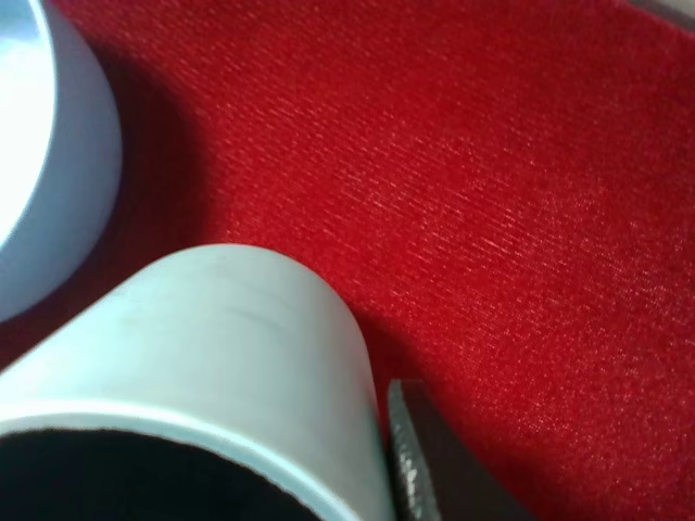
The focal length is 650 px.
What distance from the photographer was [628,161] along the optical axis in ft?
0.62

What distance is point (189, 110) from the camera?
202mm

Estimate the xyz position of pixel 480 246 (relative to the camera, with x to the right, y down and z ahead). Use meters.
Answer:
(0.040, -0.005, 0.191)

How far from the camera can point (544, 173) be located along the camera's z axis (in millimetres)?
192

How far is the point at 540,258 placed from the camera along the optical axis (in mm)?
190

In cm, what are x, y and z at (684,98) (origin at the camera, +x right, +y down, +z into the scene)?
(9.8, -4.8, 19.1)

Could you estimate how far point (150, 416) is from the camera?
70 millimetres

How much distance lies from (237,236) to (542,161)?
93 mm

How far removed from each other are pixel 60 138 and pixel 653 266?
160 mm

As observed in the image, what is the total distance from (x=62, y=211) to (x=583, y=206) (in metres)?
0.14

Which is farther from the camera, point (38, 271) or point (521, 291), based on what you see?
point (521, 291)

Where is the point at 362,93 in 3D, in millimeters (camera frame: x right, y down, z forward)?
(5, -52, 198)

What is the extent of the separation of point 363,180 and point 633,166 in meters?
0.08

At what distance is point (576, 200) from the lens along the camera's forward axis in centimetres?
19.0

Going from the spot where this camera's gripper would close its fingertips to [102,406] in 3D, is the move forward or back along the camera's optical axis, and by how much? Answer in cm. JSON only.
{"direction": "back", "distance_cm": 4.9}

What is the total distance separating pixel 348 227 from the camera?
7.65 inches

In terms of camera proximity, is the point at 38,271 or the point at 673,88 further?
the point at 673,88

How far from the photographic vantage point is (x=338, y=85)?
0.20 metres

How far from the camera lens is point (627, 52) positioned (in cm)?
19.4

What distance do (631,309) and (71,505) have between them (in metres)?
0.15

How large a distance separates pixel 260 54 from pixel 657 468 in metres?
0.16

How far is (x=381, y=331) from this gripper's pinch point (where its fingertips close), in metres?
0.07

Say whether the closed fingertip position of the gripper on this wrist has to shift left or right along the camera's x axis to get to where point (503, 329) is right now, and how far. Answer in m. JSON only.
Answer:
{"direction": "right", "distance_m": 0.041}

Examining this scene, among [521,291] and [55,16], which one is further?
[521,291]

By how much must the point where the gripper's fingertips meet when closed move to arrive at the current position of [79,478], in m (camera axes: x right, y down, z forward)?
(-0.042, 0.000, -0.026)
